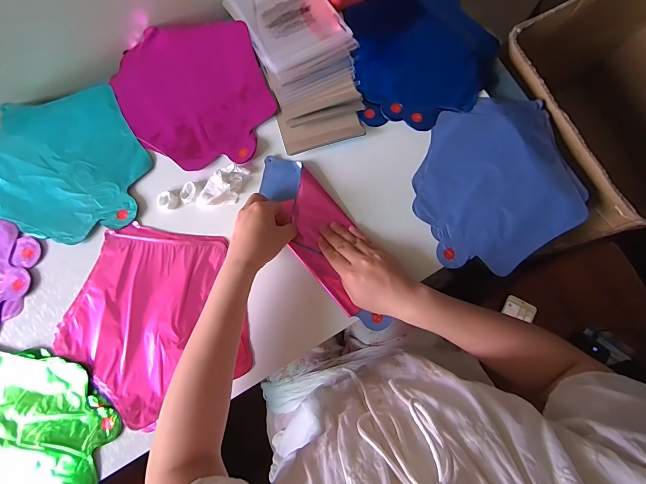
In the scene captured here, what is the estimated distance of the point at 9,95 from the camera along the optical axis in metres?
0.488

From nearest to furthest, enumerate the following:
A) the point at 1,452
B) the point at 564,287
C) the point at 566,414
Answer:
the point at 566,414
the point at 1,452
the point at 564,287

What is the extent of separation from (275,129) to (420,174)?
222 mm

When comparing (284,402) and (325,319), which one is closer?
(325,319)

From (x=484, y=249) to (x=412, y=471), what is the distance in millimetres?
300

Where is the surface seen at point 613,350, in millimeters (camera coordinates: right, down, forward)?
(706, 264, 769)

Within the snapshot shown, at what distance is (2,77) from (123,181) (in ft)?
0.836

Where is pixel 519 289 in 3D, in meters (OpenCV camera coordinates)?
(0.473, 0.113, 0.762)

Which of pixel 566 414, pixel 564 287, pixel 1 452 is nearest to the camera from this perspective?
pixel 566 414

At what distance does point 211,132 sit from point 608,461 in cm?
53.1

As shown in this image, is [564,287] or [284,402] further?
[564,287]

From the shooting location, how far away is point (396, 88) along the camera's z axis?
478 mm

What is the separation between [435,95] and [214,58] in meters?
0.340

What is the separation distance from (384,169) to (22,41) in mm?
580

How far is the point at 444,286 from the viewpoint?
127.8 cm

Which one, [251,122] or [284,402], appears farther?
[284,402]

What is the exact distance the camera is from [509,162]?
46.2 cm

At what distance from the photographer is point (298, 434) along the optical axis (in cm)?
49.8

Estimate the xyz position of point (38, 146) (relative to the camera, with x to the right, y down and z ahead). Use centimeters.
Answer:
(-42.5, -14.4, 47.2)

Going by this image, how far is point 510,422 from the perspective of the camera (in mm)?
248

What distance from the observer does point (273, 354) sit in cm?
42.4

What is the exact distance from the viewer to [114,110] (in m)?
0.473

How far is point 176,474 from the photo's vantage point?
293mm
